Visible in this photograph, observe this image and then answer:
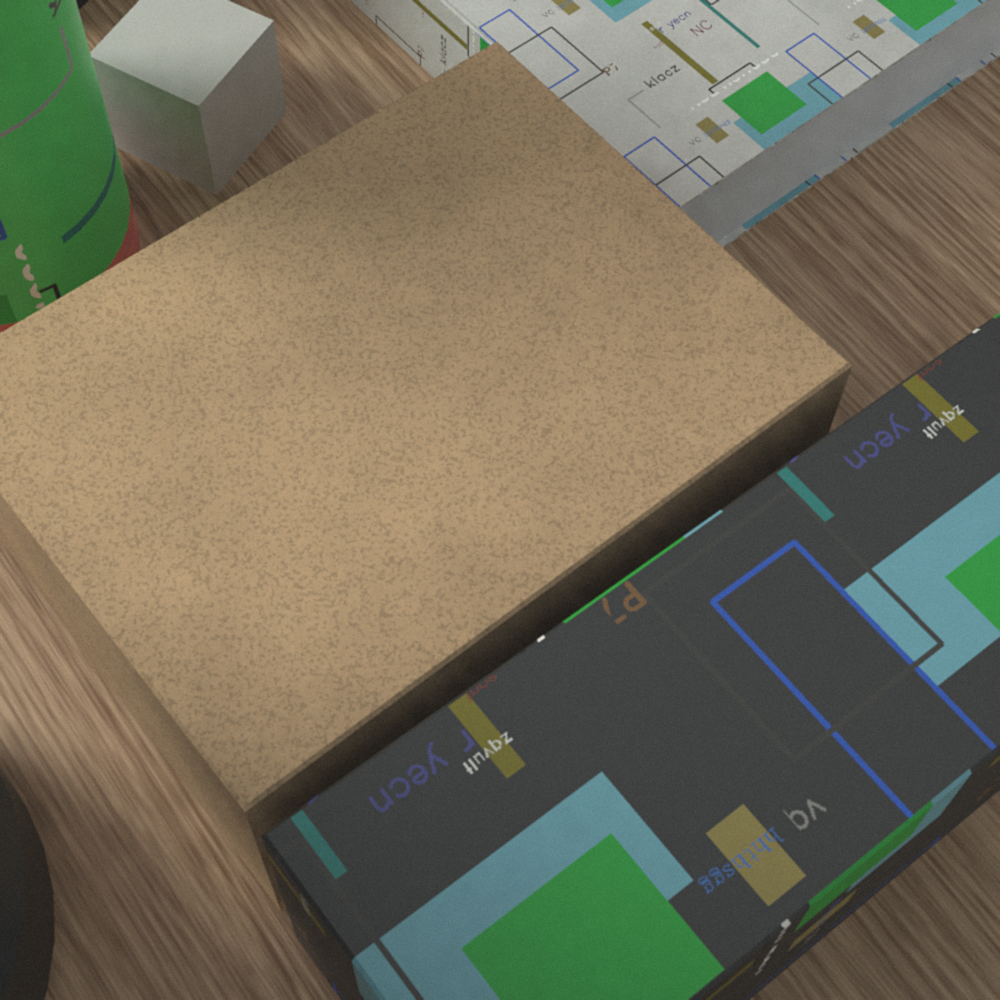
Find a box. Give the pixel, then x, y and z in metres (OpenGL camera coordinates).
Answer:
[385,431], at (-0.023, 0.014, -0.337)

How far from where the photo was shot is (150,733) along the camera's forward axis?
0.365 m

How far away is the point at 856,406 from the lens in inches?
16.58

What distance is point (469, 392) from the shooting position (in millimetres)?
342

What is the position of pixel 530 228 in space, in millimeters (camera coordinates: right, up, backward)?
(7, 60, -363)

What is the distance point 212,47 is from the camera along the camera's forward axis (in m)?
0.432

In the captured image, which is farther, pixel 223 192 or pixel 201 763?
pixel 223 192

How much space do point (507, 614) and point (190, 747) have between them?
65mm

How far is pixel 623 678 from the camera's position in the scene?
1.006 ft

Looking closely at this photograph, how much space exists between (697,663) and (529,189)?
0.120 metres

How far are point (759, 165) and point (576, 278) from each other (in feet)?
0.318

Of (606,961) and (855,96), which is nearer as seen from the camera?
(606,961)

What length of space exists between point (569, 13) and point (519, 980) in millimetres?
267

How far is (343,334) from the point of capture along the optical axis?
0.348 metres

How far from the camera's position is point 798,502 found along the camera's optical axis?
32.6 cm

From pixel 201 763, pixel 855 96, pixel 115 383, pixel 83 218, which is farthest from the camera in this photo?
pixel 855 96

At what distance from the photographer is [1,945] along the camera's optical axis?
1.042ft

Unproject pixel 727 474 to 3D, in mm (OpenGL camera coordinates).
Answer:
(47, 5, -344)
